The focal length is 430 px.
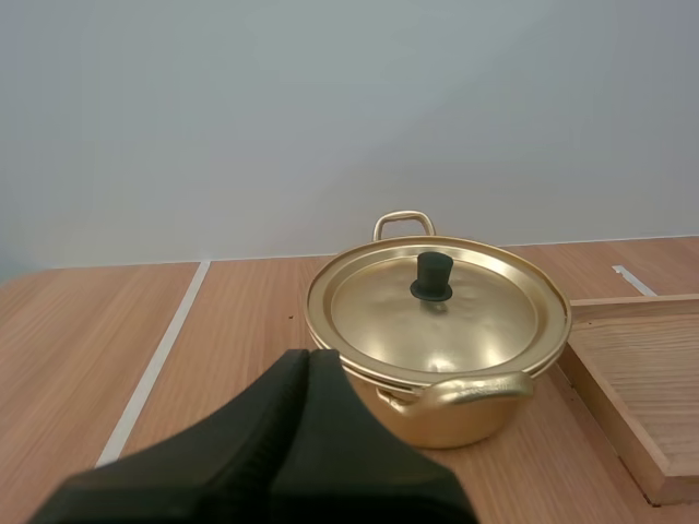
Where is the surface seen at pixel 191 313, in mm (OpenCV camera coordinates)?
(-154, 49, 393)

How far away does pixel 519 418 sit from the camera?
27.9 centimetres

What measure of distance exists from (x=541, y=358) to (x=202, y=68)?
36.2cm

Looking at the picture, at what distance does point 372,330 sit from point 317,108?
244 mm

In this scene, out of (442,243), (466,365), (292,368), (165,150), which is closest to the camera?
(292,368)

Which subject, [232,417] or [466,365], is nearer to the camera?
[232,417]

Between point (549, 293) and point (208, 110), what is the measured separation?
33.6 cm

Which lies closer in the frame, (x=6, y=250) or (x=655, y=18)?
(x=655, y=18)

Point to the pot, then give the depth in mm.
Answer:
(442, 360), 229 mm

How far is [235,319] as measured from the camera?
38.5 cm

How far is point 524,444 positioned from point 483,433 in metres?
0.03

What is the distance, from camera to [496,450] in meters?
0.26

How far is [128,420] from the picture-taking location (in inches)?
11.23

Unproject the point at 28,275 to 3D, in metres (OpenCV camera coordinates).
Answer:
(-0.363, 0.016, 0.465)

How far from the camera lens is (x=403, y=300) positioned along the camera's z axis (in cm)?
27.1

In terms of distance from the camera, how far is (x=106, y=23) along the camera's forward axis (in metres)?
0.36

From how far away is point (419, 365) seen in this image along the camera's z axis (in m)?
0.23

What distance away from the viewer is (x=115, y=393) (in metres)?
0.31
